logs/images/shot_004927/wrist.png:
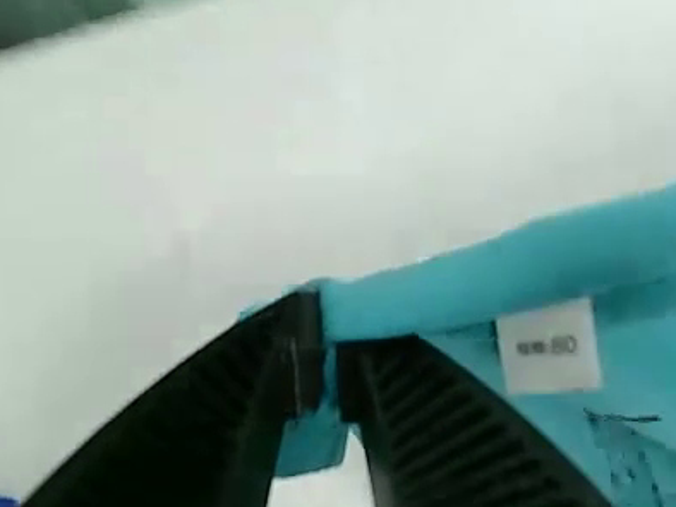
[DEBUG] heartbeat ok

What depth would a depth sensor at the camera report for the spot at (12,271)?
~16.5in
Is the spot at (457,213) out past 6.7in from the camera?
Yes
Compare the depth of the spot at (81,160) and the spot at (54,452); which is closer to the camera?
The spot at (54,452)
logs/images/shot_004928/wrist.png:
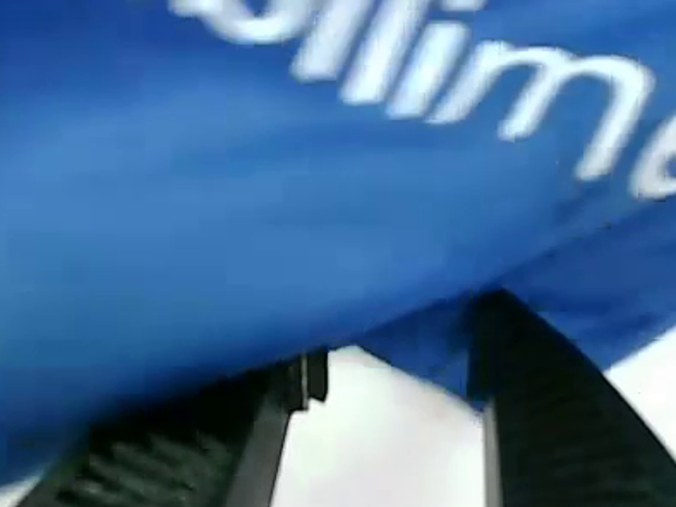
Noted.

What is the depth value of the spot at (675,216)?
~4.9in
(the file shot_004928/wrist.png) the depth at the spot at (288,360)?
~4.7in
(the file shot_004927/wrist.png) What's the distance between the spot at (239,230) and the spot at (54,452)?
~5.2in
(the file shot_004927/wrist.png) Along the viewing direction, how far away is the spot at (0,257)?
~16.8in
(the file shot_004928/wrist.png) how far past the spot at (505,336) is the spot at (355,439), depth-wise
~1.2in
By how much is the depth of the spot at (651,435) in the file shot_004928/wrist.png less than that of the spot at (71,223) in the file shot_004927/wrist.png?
12.7in
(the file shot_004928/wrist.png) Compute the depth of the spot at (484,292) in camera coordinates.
~5.2in
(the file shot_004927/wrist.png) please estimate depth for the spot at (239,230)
~14.9in
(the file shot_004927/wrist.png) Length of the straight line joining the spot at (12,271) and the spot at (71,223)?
~1.6in
